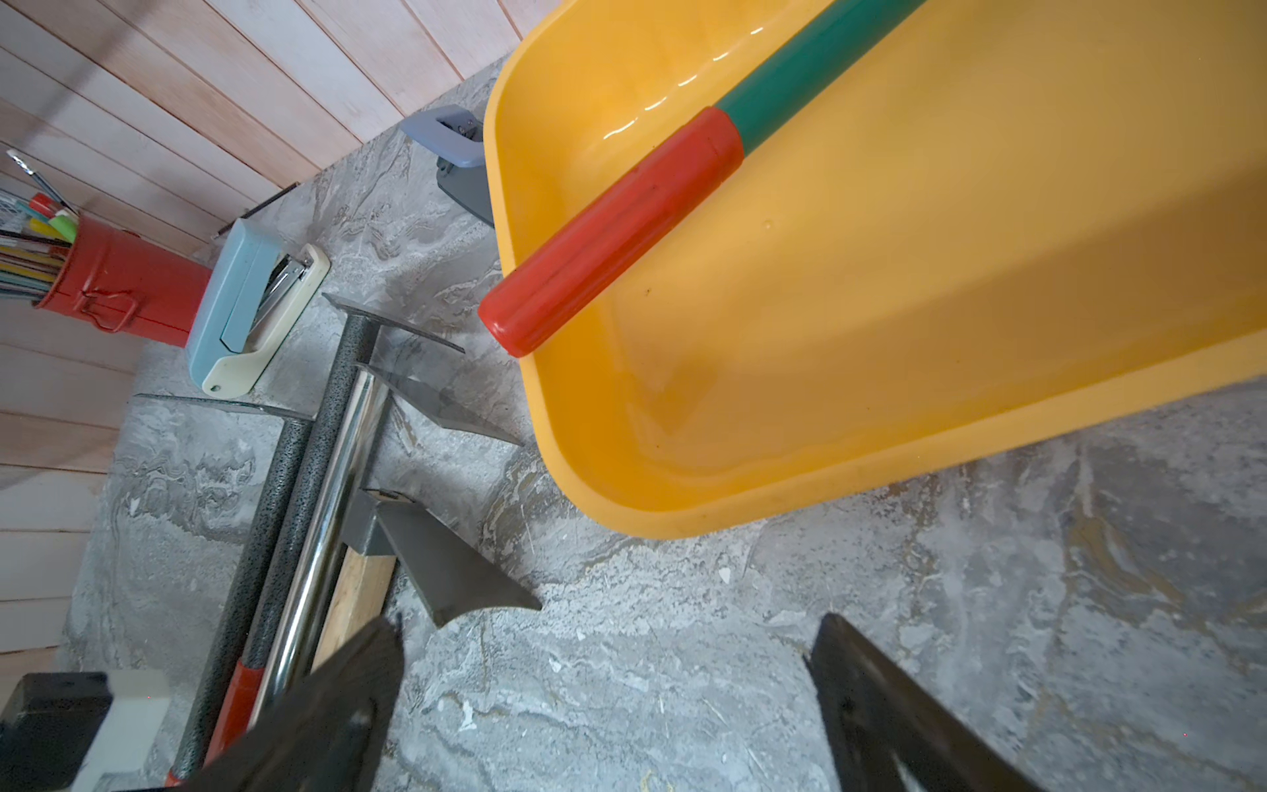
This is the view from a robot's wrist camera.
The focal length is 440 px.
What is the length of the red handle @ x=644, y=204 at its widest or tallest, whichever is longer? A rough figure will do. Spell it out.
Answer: eleven centimetres
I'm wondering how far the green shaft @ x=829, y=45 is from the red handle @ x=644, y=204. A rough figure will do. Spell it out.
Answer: nine centimetres
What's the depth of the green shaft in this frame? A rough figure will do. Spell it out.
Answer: sixteen centimetres
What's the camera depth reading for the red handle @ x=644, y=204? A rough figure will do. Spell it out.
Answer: sixteen centimetres
